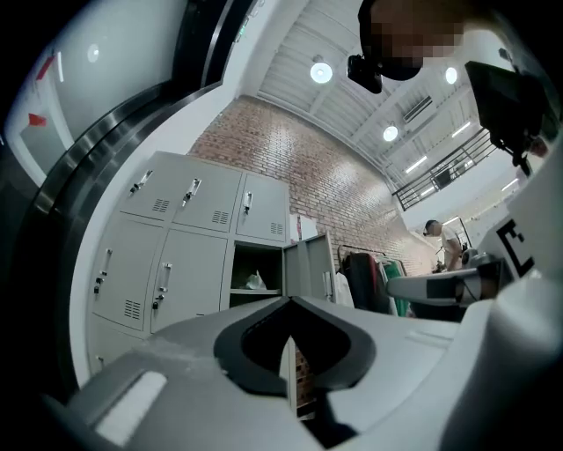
point (403, 231) z-depth = 9.0 feet
d(point (301, 263), point (397, 244)) = 9.3 feet
foreground pick, point (297, 277) vs point (328, 131) = point (297, 277)
camera depth of point (340, 110) = 9.5 feet
